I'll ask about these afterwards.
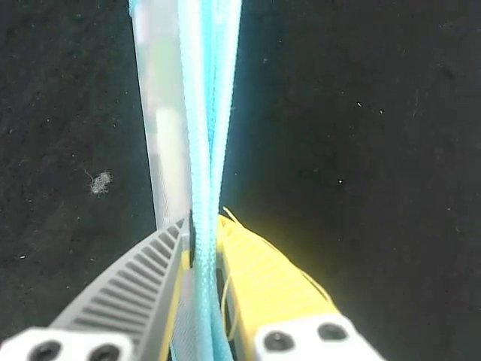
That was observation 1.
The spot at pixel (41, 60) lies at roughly 19.2 centimeters from the camera.
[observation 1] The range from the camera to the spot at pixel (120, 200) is 21.2 centimeters.
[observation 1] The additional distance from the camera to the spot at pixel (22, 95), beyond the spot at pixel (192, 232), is 6.5 centimeters.
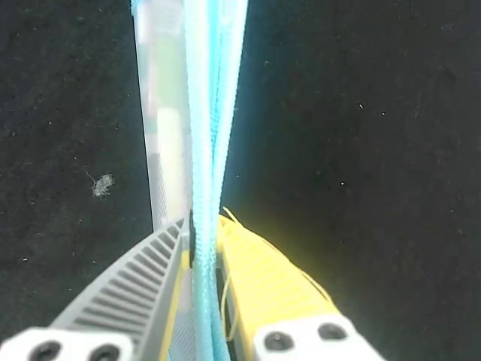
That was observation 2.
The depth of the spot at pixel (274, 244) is 24.6 centimeters.
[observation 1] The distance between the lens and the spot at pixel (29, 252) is 20.1 centimeters.
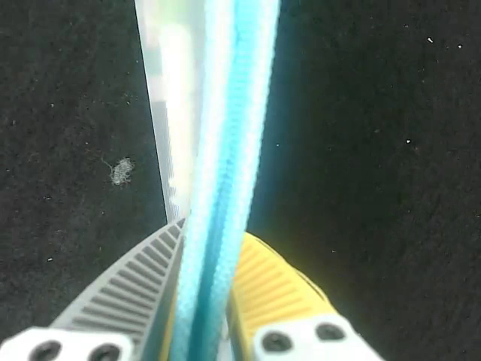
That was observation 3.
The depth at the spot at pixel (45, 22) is 16.7 centimeters.
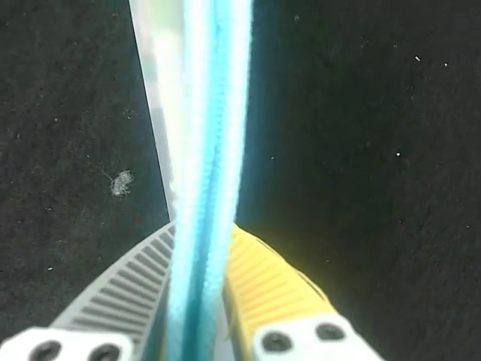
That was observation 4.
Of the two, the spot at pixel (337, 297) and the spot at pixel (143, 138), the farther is the spot at pixel (337, 297).
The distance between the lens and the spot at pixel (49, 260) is 19.0 centimeters.
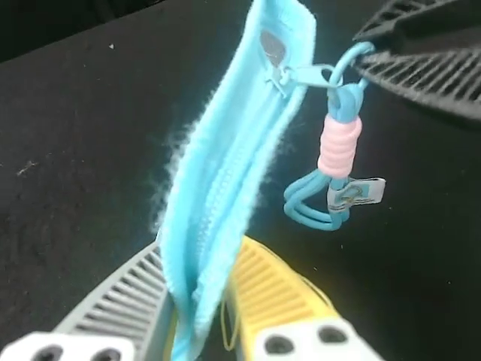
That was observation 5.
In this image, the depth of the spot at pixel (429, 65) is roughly 14.1 centimeters.
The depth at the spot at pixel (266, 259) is 10.8 centimeters.
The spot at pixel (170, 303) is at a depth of 9.6 centimeters.
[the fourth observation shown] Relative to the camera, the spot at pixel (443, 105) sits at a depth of 22.4 centimeters.
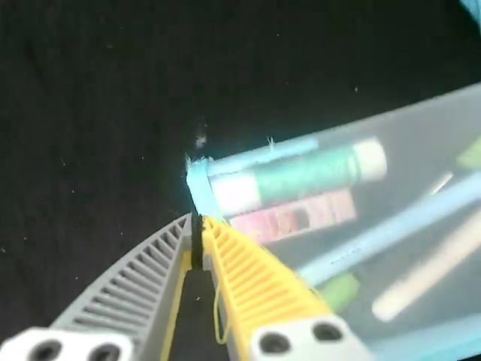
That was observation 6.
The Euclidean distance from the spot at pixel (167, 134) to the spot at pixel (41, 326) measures 12.7 centimeters.
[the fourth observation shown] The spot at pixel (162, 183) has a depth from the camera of 19.5 centimeters.
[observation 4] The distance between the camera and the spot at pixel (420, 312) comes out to 24.8 centimeters.
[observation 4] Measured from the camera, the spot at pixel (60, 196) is 18.6 centimeters away.
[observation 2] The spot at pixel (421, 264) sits 28.6 centimeters from the camera.
